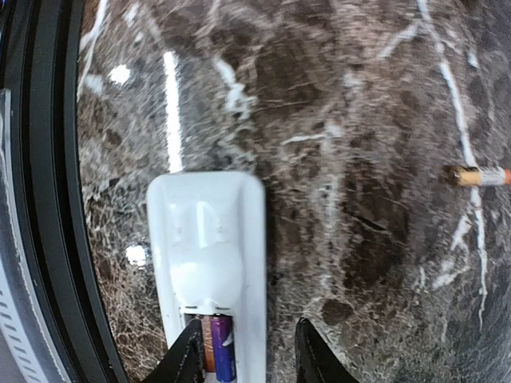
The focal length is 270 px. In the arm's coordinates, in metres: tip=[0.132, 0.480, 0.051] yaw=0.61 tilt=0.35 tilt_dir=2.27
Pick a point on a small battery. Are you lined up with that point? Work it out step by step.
Small battery: pixel (222, 334)
Where the gripper would land: (250, 311)
Error right in the picture ≈ -0.012 m
Error up in the picture ≈ -0.011 m
Picture right, in the arm's axes = (cos(yaw), sin(yaw)) = (cos(0.61), sin(0.61)) = (0.820, 0.573)
Picture up, in the arm's axes = (-sin(yaw), cos(yaw)) = (-0.573, 0.820)
Move = error right * picture right + error up * picture up = -0.012 * (0.820, 0.573) + (-0.011) * (-0.573, 0.820) = (-0.004, -0.016) m
New position = tip + move = (0.132, 0.480) + (-0.004, -0.016) = (0.128, 0.464) m
Distance to move = sqrt((-0.004)^2 + (-0.016)^2) = 0.016 m
Lined up (within 0.02 m)? 0.016 < 0.02, so yes
